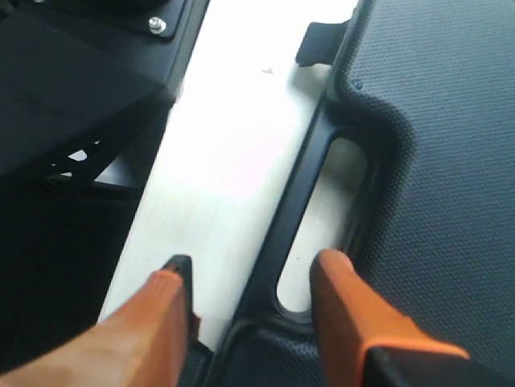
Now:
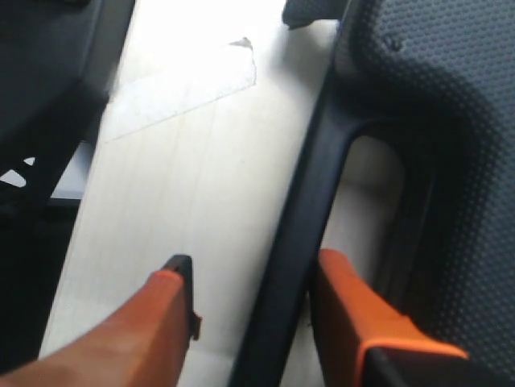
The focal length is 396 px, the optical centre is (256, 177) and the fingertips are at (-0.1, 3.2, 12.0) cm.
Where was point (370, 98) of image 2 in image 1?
[344, 115]
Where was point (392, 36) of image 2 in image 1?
[357, 81]
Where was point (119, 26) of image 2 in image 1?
[187, 53]
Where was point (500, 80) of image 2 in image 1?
[415, 109]
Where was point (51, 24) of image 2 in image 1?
[147, 49]
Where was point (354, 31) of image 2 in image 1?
[337, 76]
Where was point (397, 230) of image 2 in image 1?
[358, 200]
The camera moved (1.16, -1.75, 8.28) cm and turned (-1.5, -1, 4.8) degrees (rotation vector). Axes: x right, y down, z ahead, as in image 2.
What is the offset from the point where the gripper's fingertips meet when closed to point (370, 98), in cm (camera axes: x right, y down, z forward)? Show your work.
In image 1: (344, 115)
Lens distortion: small
With the camera's turn undone = (344, 115) rotated by (1.5, 1, -4.8) degrees = (346, 97)
Parallax in x = 346 - 370 = -24 px
Pixels from centre = 346 - 256 = 90 px
Depth = (focal length × move right - pixels from centre × move ahead) / parallax = (396 × 1.16 - 90 × 8.28) / (-24) = (459.36 - 745.2) / (-24) = -285.84 / (-24) = 11.9 cm
Right of the camera = (x - centre x) × depth / focal length = (370 - 256) × 11.9 / 396 = 3.4 cm
Down from the camera = (y - centre y) × depth / focal length = (98 - 177) × 11.9 / 396 = -2.4 cm
From the fingertips = (right, down, depth) - fingertips = (3.4, -2.4, 11.9) - (-0.1, 3.2, 12.0) = (3.5, -5.6, -0.1) cm
If I closed now, would that point be between the fingertips? no
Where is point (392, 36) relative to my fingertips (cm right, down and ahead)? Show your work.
In image 1: (357, 81)
Lens distortion: small
With the camera's turn undone = (357, 81) rotated by (1.5, 1, -4.8) degrees = (356, 61)
Parallax in x = 356 - 392 = -36 px
Pixels from centre = 356 - 256 = 100 px
Depth = (focal length × move right - pixels from centre × move ahead) / parallax = (396 × 1.16 - 100 × 8.28) / (-36) = (459.36 - 828) / (-36) = -368.64 / (-36) = 10.2 cm
Right of the camera = (x - centre x) × depth / focal length = (392 - 256) × 10.2 / 396 = 3.5 cm
Down from the camera = (y - centre y) × depth / focal length = (36 - 177) × 10.2 / 396 = -3.6 cm
From the fingertips = (right, down, depth) - fingertips = (3.5, -3.6, 10.2) - (-0.1, 3.2, 12.0) = (3.6, -6.8, -1.8) cm
If I closed now, would that point be between the fingertips? no
